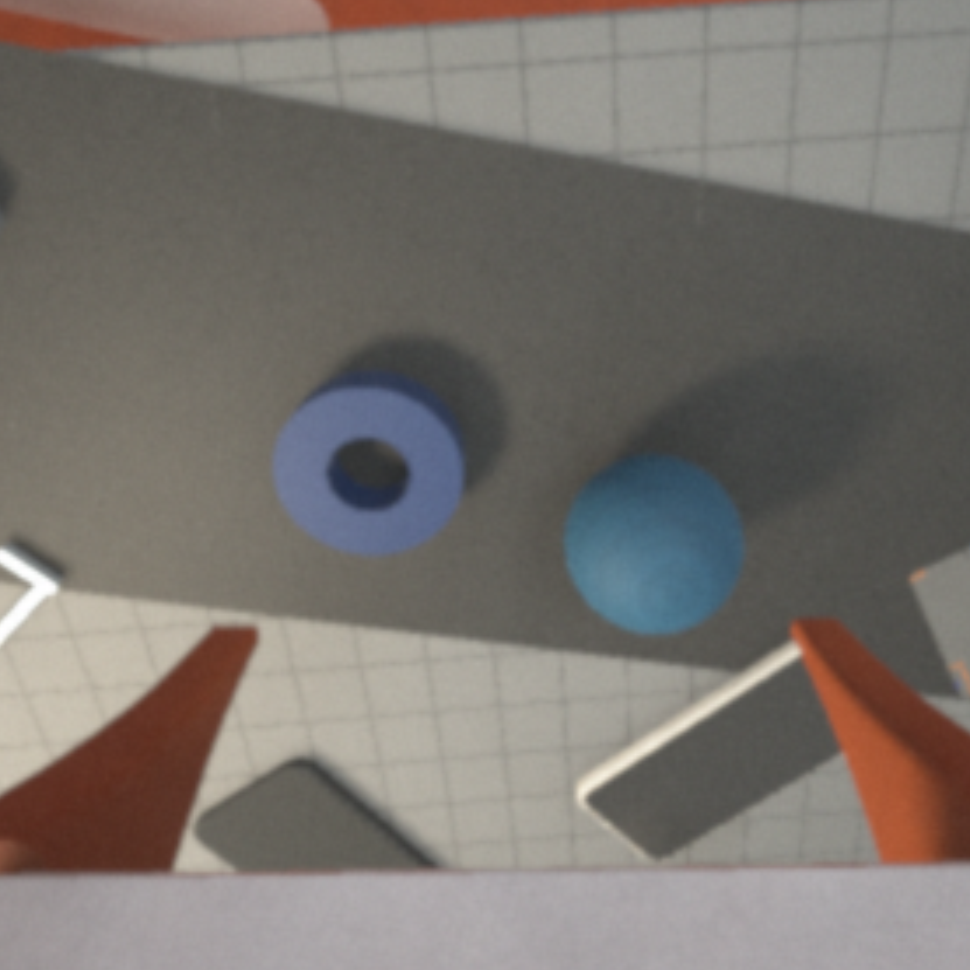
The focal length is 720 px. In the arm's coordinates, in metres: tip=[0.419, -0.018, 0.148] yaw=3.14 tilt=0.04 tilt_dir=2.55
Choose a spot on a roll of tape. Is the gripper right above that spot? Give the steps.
Roll of tape: pixel (369, 506)
Where the gripper would land: (509, 322)
Error right in the image: about -0.057 m
Error up in the image: about -0.069 m
Image right, in the arm's axes = (cos(yaw), sin(yaw)) = (cos(3.14), sin(3.14)) = (-1.000, 0.002)
Image up, in the arm's axes = (-sin(yaw), cos(yaw)) = (-0.002, -1.000)
Move = error right * image right + error up * image up = -0.057 * (-1.000, 0.002) + (-0.069) * (-0.002, -1.000) = (0.057, 0.069) m
Goal = tip + move = (0.419, -0.018) + (0.057, 0.069) = (0.476, 0.051) m
Length of the move = sqrt(0.057^2 + 0.069^2) = 0.089 m
Lined up (within 0.02 m)? 0.089 >= 0.02, so no
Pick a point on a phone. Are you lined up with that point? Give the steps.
Phone: pixel (716, 758)
Where the gripper would land: (509, 322)
Error right in the image: about 0.097 m
Error up in the image: about -0.219 m
Image right, in the arm's axes = (cos(yaw), sin(yaw)) = (cos(3.14), sin(3.14)) = (-1.000, 0.002)
Image up, in the arm's axes = (-sin(yaw), cos(yaw)) = (-0.002, -1.000)
Move = error right * image right + error up * image up = 0.097 * (-1.000, 0.002) + (-0.219) * (-0.002, -1.000) = (-0.097, 0.219) m
Goal = tip + move = (0.419, -0.018) + (-0.097, 0.219) = (0.322, 0.201) m
Length of the move = sqrt((-0.097)^2 + 0.219^2) = 0.240 m
Lined up (within 0.02 m)? 0.240 >= 0.02, so no
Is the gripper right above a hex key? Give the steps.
Hex key: pixel (19, 607)
Where the gripper would land: (509, 322)
Error right in the image: about -0.209 m
Error up in the image: about -0.118 m
Image right, in the arm's axes = (cos(yaw), sin(yaw)) = (cos(3.14), sin(3.14)) = (-1.000, 0.002)
Image up, in the arm's axes = (-sin(yaw), cos(yaw)) = (-0.002, -1.000)
Move = error right * image right + error up * image up = -0.209 * (-1.000, 0.002) + (-0.118) * (-0.002, -1.000) = (0.209, 0.118) m
Goal = tip + move = (0.419, -0.018) + (0.209, 0.118) = (0.628, 0.100) m
Length of the move = sqrt(0.209^2 + 0.118^2) = 0.240 m
Lined up (within 0.02 m)? 0.240 >= 0.02, so no
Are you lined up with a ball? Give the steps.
Ball: pixel (653, 544)
Where the gripper would land: (509, 322)
Error right in the image: about 0.046 m
Error up in the image: about -0.060 m
Image right, in the arm's axes = (cos(yaw), sin(yaw)) = (cos(3.14), sin(3.14)) = (-1.000, 0.002)
Image up, in the arm's axes = (-sin(yaw), cos(yaw)) = (-0.002, -1.000)
Move = error right * image right + error up * image up = 0.046 * (-1.000, 0.002) + (-0.060) * (-0.002, -1.000) = (-0.046, 0.060) m
Goal = tip + move = (0.419, -0.018) + (-0.046, 0.060) = (0.373, 0.042) m
Length of the move = sqrt((-0.046)^2 + 0.060^2) = 0.076 m
Lined up (within 0.02 m)? 0.076 >= 0.02, so no
